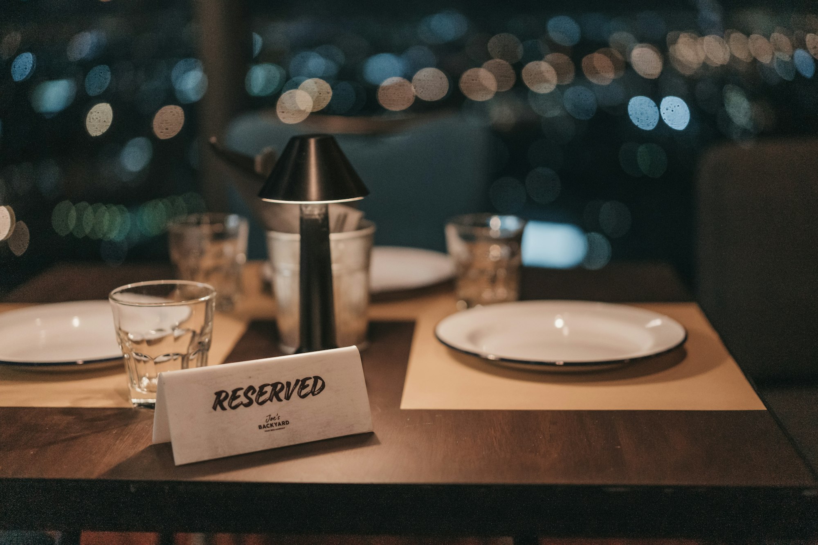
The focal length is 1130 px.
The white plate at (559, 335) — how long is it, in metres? Somewhere around 0.269 m.
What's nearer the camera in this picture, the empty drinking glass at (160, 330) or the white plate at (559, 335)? the empty drinking glass
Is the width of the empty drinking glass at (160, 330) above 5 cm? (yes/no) yes
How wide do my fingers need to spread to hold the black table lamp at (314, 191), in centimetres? Somewhere near 10.1 cm.
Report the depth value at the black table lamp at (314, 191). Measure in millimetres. The depth is 1046 mm.
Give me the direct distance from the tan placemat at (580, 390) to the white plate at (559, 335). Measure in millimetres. Looks like 192 mm.
